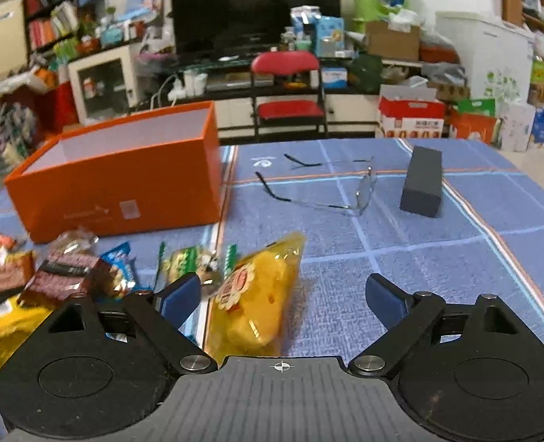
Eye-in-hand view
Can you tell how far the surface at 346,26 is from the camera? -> Estimated at 64.4 inches.
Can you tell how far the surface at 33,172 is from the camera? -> Estimated at 10.3 inches.
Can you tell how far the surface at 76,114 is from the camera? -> Estimated at 61.2 inches.
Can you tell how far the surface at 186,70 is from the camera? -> Estimated at 55.8 inches.
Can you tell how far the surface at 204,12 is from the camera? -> Estimated at 55.7 inches.
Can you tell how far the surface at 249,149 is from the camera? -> Estimated at 19.9 inches.
